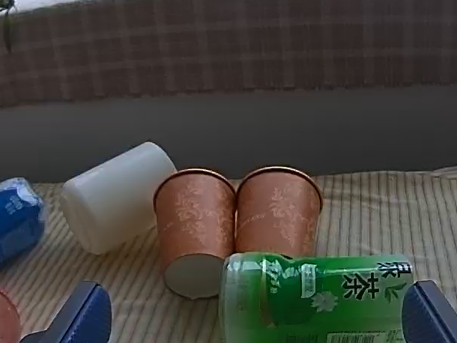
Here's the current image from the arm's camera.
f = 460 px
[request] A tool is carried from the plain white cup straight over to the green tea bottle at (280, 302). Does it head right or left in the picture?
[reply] right
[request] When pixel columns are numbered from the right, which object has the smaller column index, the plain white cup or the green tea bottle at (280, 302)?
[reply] the green tea bottle
